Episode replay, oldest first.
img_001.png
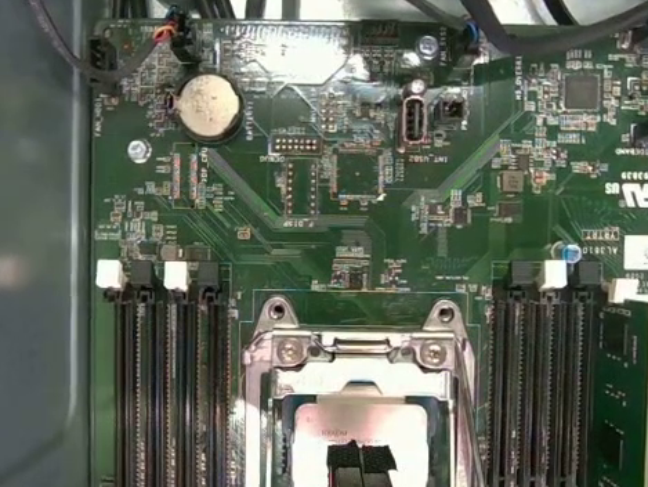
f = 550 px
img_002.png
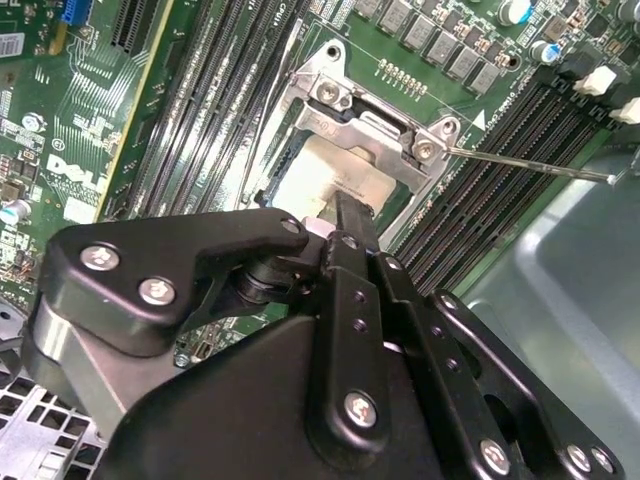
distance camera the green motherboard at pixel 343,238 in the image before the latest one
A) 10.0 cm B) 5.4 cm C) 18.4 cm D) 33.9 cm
C)
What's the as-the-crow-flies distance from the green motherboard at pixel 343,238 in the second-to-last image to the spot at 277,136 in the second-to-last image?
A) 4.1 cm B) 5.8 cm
A)
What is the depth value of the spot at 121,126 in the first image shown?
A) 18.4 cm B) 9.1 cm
A)
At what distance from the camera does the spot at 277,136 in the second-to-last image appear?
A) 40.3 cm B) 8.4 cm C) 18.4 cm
C)
